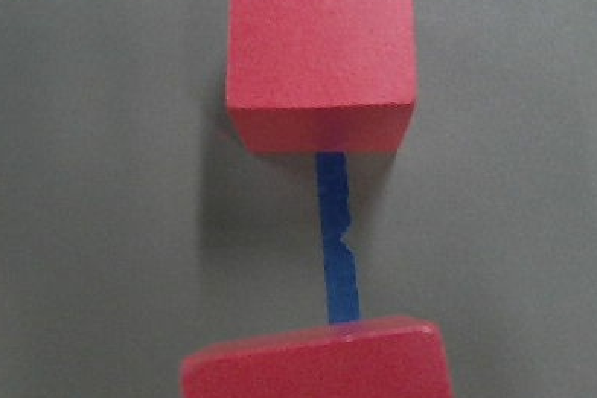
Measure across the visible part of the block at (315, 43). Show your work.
Real size ≈ 4.9 cm
Opposite edges: (229, 43), (413, 43)
Apparent size = 413 - 229 = 184 px
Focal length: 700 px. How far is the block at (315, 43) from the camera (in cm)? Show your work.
Depth = focal length * real size / apparent size = 700 * 4.9 / 184 = 18.6 cm
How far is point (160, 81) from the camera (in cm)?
24.4
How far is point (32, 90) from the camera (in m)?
0.247
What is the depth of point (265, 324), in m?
0.222
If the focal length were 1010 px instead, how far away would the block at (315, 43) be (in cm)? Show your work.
Depth = focal length * real size / apparent size = 1010 * 4.9 / 184 = 26.9 cm
